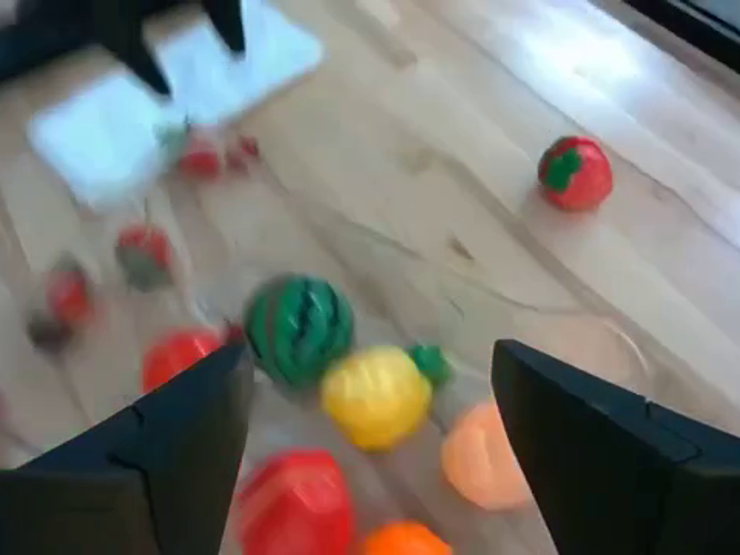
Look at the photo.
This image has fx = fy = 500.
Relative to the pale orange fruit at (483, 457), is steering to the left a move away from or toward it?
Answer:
Away from.
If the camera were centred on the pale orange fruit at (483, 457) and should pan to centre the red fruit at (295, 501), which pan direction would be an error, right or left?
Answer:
Right.
